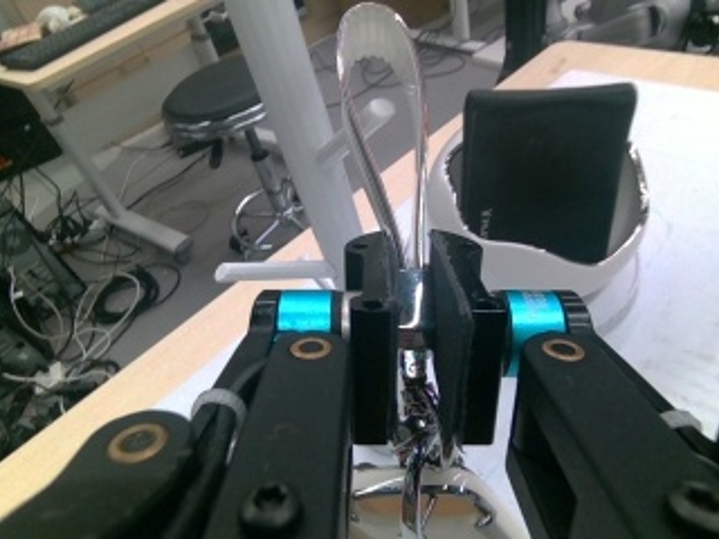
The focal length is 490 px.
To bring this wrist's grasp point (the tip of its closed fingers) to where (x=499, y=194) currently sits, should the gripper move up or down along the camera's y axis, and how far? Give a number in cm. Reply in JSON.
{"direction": "up", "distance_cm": 5.2}

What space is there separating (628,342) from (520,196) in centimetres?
11.7

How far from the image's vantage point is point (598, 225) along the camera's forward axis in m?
0.293

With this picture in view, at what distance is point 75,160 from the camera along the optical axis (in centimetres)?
150.9

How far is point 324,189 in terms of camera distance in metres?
0.186

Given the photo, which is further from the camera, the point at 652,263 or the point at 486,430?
the point at 652,263

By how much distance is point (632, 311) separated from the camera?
317 mm

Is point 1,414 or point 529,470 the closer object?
point 529,470

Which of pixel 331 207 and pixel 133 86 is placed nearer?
pixel 331 207

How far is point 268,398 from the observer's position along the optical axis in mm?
64

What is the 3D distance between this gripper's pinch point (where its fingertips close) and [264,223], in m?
1.393

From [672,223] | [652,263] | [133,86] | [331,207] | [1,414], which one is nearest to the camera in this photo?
[331,207]

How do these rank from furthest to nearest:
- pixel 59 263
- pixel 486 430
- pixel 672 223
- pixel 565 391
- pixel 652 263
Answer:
pixel 59 263
pixel 672 223
pixel 652 263
pixel 486 430
pixel 565 391

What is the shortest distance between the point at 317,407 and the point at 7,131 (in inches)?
105.76

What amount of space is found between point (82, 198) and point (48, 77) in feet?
3.116

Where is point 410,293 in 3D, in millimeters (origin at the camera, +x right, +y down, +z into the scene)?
(10, 5, 98)

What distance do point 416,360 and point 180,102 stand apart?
1.132 m

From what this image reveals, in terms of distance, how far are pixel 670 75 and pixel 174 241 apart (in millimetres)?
1344

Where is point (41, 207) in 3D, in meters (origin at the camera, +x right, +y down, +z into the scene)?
(-1.247, -0.243, 1.920)

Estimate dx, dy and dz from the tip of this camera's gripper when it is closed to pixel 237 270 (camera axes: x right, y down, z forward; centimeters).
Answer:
(-5.8, -0.7, 7.5)

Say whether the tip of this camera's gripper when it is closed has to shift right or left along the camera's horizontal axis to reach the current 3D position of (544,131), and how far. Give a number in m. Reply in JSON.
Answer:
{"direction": "right", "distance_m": 0.093}

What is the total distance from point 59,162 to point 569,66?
2346 mm

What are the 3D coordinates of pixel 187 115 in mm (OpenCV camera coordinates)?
(-360, -323, 1026)

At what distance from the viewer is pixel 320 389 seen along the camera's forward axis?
2.59 inches

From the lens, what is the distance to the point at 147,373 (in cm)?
39.5

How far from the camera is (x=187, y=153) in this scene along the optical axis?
2.030m

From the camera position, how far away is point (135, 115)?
1654 millimetres
